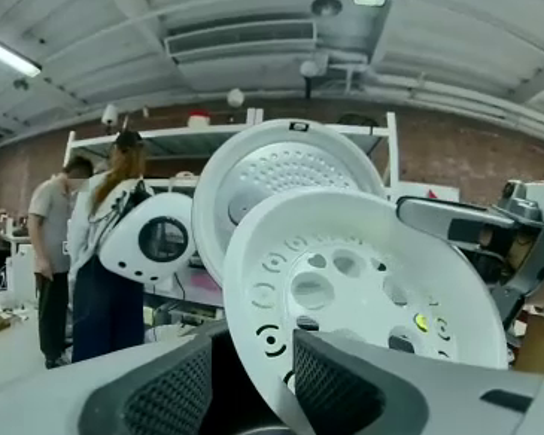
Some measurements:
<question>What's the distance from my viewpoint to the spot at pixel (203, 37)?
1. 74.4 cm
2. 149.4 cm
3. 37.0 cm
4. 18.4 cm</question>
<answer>2.</answer>
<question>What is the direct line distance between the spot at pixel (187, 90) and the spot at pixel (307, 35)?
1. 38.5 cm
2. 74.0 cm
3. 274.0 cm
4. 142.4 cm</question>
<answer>4.</answer>
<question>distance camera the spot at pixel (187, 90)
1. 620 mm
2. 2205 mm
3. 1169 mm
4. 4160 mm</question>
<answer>2.</answer>
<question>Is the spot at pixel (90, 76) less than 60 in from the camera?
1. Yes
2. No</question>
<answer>2.</answer>
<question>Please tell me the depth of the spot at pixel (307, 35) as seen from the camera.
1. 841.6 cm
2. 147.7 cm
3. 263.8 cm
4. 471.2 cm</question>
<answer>2.</answer>
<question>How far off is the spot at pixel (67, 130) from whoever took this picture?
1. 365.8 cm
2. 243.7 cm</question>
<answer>2.</answer>
